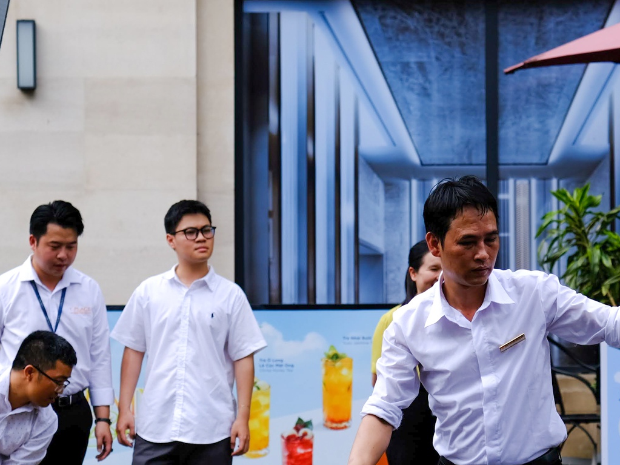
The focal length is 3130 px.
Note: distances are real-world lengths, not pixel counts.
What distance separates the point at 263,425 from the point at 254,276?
163 inches

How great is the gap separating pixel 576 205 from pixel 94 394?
21.7 ft

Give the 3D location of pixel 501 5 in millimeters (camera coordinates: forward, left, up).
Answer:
(24459, -1497, 1775)

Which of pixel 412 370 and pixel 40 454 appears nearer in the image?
pixel 412 370

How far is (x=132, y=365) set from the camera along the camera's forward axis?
16.6m

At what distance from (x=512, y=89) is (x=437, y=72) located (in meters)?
0.60

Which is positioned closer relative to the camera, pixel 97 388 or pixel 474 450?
pixel 474 450

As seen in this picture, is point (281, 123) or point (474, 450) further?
point (281, 123)

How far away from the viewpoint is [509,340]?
10.3 metres

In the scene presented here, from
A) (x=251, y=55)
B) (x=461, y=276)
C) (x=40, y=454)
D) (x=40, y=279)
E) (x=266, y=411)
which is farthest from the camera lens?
(x=251, y=55)

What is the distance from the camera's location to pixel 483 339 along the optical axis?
33.7 feet

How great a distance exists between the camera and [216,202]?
24.2 m

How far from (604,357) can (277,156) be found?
5.05 meters

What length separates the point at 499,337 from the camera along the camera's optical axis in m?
10.3

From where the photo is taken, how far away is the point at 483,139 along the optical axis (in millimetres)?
24496

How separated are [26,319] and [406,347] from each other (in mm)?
5441

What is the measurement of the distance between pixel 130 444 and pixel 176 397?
0.43m

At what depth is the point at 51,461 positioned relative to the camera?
49.4 feet

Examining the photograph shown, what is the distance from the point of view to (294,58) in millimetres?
24516

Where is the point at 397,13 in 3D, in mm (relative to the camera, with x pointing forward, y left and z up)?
(24515, -684, 1712)

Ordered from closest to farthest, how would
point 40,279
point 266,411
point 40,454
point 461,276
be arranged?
point 461,276
point 40,454
point 40,279
point 266,411

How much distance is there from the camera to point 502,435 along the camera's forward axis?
10.3 meters

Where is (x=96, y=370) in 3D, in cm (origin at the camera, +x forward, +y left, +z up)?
(1608, 110, -71)
